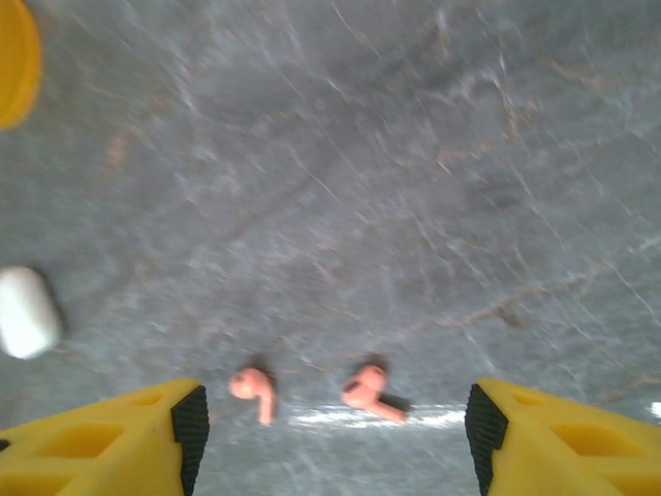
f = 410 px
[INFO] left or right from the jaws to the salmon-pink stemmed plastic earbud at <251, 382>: Left
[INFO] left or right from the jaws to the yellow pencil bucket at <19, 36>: Left
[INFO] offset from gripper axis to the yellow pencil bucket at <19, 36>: Left: 195 millimeters, up: 80 millimeters
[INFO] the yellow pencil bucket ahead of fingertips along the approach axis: 209 millimeters
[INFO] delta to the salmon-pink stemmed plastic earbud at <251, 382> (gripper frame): Left: 44 millimeters, down: 86 millimeters, forward: 91 millimeters
